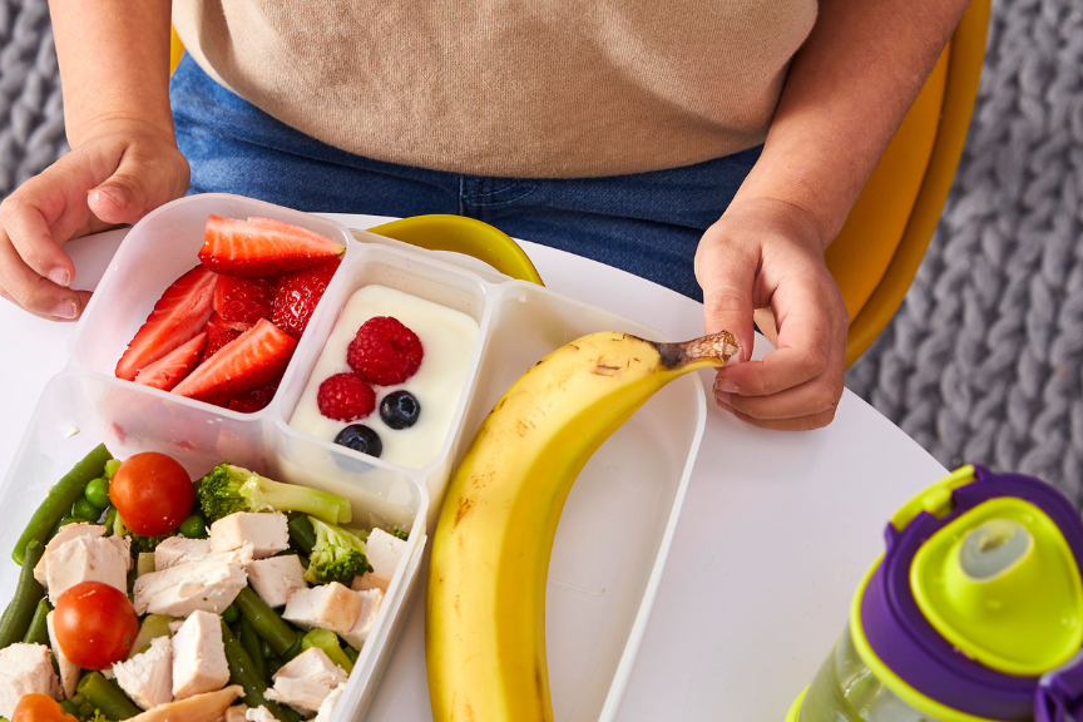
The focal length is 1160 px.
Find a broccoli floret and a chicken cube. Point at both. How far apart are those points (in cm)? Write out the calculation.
Broccoli floret: at (263, 497), depth ≈ 35.0 cm
Chicken cube: at (189, 587), depth ≈ 33.4 cm
Gap across the image ≈ 3.1 cm
Depth gap = 35.0 − 33.4 = 1.6 cm
Total distance = √(gap across the image² + depth gap²) = √(3.1² + 1.6²) = 3.5 cm
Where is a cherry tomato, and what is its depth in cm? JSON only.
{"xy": [94, 624], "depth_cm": 32.1}
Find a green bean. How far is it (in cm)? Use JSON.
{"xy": [20, 603], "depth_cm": 33.6}
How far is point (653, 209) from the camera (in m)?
0.451
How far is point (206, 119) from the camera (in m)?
0.472
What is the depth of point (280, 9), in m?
0.405
